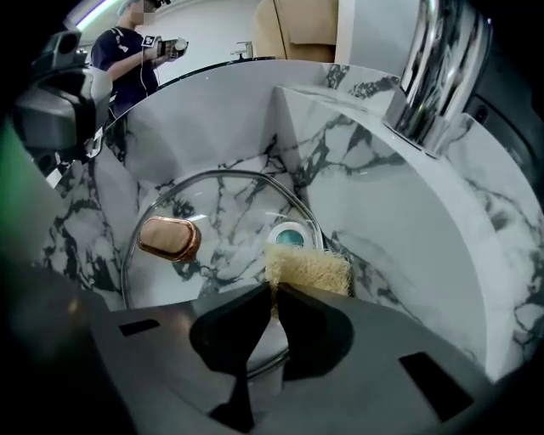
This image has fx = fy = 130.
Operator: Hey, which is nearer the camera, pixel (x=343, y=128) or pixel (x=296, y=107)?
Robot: pixel (x=343, y=128)
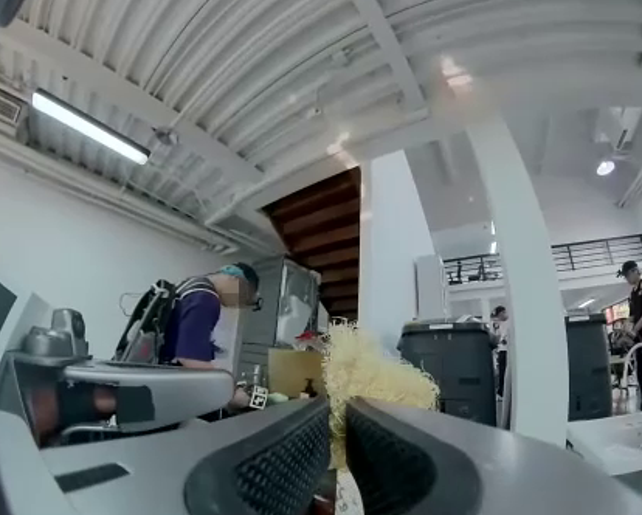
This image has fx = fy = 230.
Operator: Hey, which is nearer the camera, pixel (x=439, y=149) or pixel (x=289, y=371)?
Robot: pixel (x=289, y=371)
